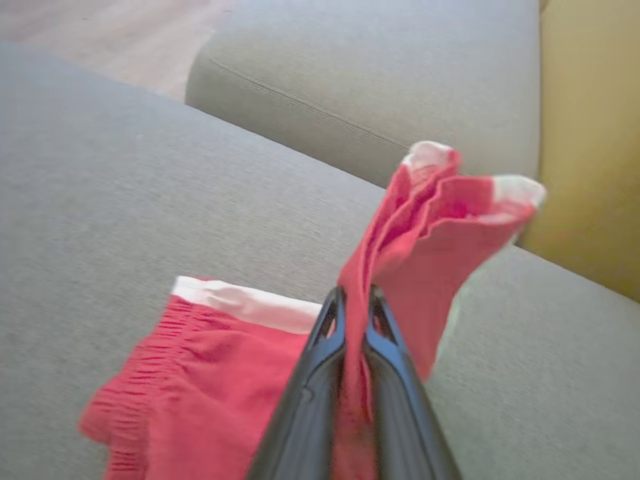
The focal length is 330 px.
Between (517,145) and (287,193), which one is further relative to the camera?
(517,145)

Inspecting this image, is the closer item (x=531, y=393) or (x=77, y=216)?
(x=531, y=393)

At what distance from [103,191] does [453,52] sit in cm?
58.8

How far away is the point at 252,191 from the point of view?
33.6 centimetres

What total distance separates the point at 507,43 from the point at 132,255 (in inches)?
29.97

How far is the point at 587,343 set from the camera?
0.807 feet

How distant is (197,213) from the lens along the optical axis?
1.020 ft

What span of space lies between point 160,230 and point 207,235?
0.041 metres

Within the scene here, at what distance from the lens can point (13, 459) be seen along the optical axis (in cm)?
19.1

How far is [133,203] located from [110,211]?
2.0cm

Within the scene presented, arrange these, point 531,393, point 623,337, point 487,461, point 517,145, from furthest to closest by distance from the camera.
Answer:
point 517,145 → point 623,337 → point 531,393 → point 487,461

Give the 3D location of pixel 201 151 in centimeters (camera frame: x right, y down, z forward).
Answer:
(-11.9, -8.9, 35.3)

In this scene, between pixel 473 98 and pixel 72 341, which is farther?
pixel 473 98

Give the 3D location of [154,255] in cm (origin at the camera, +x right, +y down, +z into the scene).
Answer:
(-13.4, 1.3, 27.9)

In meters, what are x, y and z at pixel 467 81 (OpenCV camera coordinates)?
(0.239, -0.258, 0.532)

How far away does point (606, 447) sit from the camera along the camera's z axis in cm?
19.5

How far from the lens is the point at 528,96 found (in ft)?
1.763

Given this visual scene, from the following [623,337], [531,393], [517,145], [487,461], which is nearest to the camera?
[487,461]

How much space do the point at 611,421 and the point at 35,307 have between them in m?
0.430

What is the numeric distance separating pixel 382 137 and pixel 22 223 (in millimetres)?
392

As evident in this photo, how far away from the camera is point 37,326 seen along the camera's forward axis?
0.240m

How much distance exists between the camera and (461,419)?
0.204 meters

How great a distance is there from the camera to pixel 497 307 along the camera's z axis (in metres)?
0.262
